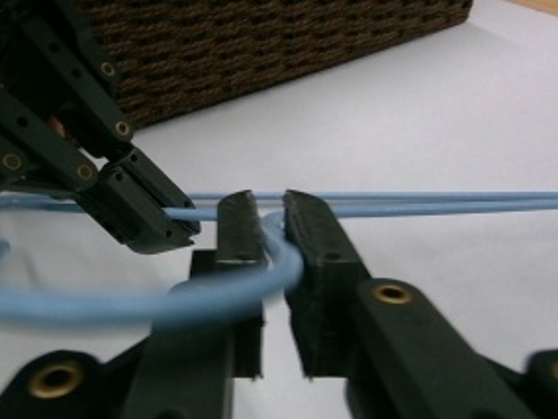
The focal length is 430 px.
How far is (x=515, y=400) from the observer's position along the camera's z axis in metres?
0.052

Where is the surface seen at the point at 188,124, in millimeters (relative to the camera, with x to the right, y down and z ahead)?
(-64, -60, 295)

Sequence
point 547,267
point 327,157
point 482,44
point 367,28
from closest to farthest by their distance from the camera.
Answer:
1. point 547,267
2. point 327,157
3. point 367,28
4. point 482,44

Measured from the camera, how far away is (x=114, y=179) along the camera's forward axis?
0.136 m

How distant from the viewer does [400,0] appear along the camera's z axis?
33.8cm

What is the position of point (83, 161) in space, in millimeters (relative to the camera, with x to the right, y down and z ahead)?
(-63, -16, 131)

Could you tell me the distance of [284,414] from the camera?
0.524 feet

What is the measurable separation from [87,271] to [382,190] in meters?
0.163

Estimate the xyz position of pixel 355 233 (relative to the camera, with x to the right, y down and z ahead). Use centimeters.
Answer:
(3.8, 1.2, 22.2)

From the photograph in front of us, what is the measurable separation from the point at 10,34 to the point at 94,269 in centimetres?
11.9

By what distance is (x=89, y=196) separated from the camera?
0.138m

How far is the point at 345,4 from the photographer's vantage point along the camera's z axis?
31.4cm

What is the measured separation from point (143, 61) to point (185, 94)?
0.118 ft

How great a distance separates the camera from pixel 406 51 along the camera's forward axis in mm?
361

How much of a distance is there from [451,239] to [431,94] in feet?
0.449

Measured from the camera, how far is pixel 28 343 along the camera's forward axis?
177 millimetres

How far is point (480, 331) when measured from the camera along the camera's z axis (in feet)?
0.602

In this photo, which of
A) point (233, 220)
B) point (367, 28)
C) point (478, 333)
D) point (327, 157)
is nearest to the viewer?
point (233, 220)

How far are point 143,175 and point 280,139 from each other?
0.146 metres

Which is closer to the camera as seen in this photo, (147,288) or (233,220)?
(233,220)

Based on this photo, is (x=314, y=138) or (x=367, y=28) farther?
(x=367, y=28)

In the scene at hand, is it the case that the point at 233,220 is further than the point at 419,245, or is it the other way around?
the point at 419,245

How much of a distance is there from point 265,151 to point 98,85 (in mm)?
138
